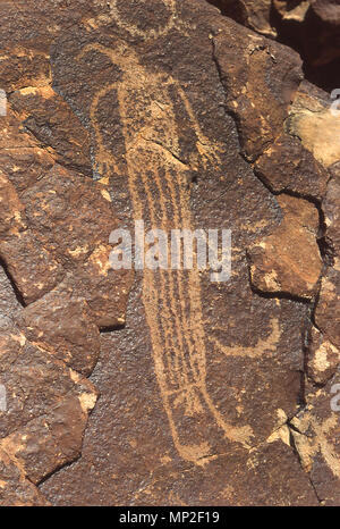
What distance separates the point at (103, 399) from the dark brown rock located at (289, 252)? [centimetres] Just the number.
32.7
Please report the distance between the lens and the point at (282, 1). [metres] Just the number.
1.549
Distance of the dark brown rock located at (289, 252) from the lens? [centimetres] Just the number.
136.3
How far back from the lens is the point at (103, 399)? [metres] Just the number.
1.297
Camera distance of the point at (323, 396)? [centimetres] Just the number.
137.1
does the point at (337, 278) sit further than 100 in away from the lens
no
